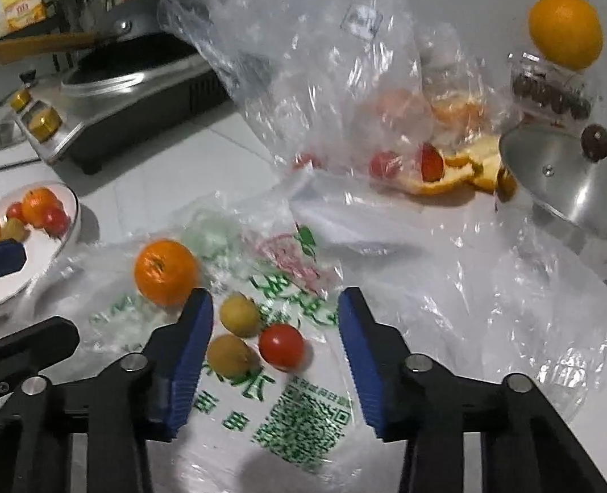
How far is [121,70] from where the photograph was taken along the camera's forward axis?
14.27 inches

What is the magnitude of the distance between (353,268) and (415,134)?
0.489 ft

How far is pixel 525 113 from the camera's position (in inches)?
12.80

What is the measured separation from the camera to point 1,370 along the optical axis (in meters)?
0.08

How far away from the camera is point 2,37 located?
0.60m

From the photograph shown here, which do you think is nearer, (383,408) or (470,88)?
(383,408)

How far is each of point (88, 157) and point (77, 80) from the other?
5.77 inches

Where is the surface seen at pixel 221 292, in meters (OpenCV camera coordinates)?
(-0.058, 0.033, 0.243)

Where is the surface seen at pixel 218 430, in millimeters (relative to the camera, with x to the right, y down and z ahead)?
(-45, 105, 174)

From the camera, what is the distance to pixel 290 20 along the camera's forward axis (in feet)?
0.84

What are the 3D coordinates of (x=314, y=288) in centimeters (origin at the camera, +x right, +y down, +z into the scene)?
(0.7, 2.7, 22.3)

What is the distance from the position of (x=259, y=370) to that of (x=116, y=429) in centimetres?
15.2

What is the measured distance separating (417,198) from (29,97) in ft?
1.90

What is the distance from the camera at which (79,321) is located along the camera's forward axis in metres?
0.22

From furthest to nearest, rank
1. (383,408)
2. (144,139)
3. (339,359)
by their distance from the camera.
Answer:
(144,139) > (339,359) > (383,408)

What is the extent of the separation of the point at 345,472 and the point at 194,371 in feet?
0.40

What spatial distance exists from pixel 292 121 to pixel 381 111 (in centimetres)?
8.1

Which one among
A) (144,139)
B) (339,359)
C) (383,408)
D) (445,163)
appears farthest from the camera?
(144,139)

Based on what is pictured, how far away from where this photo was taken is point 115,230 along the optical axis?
0.956ft

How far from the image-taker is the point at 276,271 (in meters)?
0.25

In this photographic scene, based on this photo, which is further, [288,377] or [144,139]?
[144,139]

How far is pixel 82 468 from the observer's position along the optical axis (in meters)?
0.14

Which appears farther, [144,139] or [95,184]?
[144,139]
